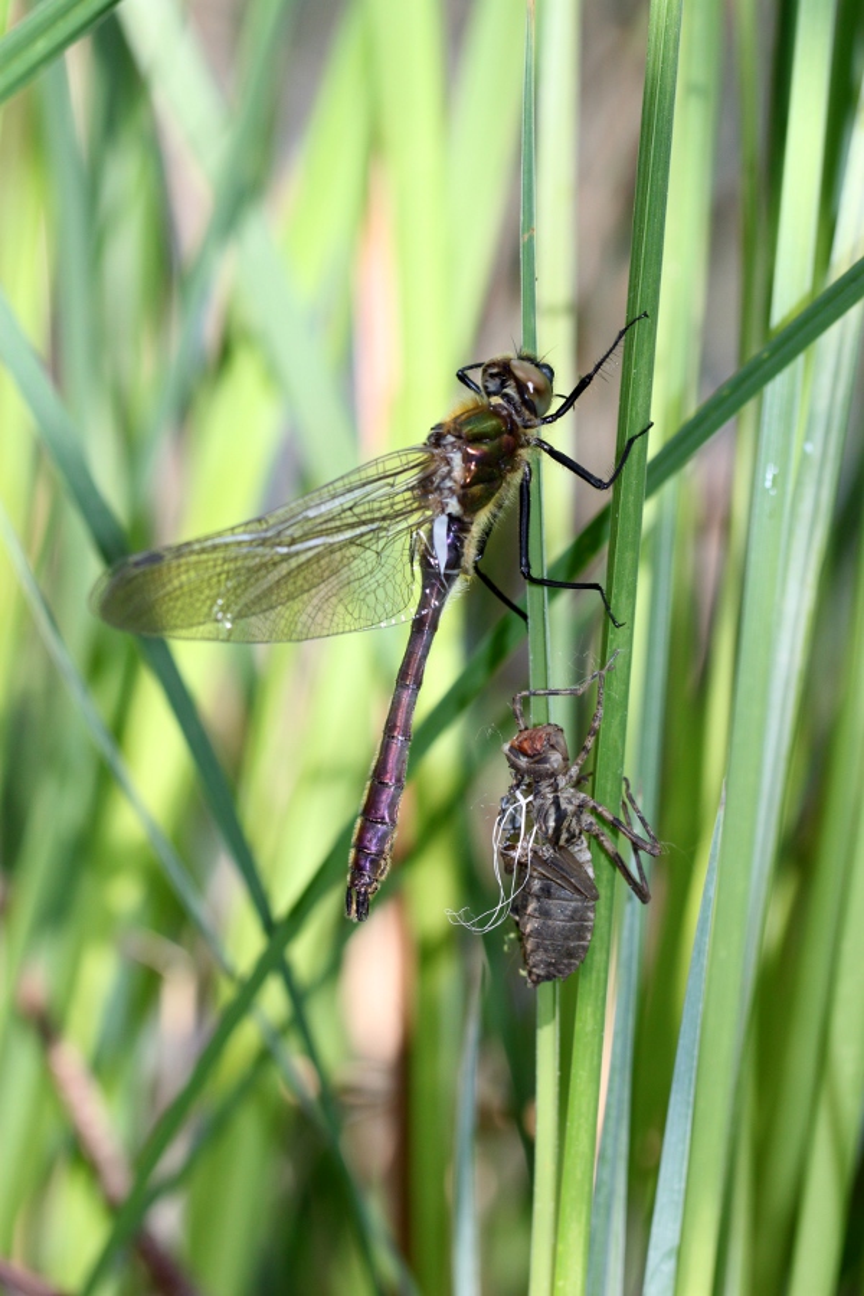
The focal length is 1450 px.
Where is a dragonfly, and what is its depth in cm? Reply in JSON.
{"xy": [367, 562], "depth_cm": 12.6}
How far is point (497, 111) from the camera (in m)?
0.12
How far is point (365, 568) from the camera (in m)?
0.13
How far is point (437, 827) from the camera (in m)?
0.12
